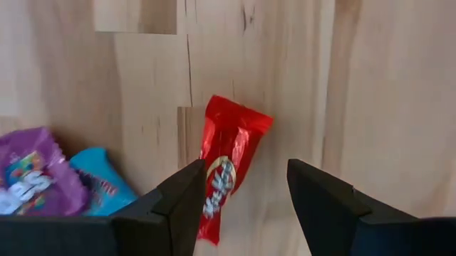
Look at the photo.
[request] Reading the scene left to right like a line of text, which comes first, the purple candy at pixel (29,180) or the light blue candy at pixel (100,186)?
[reply] the purple candy
[request] Mirror the photo across its vertical centre line. From the red wrapped candy at pixel (224,171), which way is the light blue candy at pixel (100,186) now, right or left?
[reply] right
[request] If the photo were rotated 360 degrees, which side would the purple candy at pixel (29,180) end up on, right or left?
[reply] left
